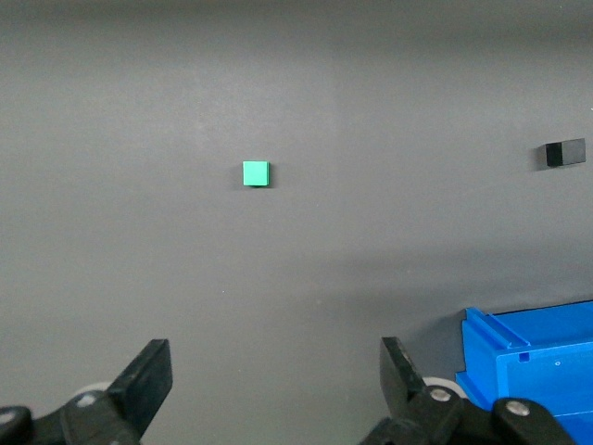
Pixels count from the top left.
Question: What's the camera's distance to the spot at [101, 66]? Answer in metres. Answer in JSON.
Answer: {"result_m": 0.545}

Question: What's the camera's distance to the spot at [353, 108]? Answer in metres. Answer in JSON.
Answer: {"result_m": 0.554}

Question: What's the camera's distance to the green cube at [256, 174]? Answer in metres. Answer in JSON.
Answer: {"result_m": 0.544}

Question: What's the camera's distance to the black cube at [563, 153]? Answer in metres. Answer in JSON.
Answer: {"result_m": 0.547}

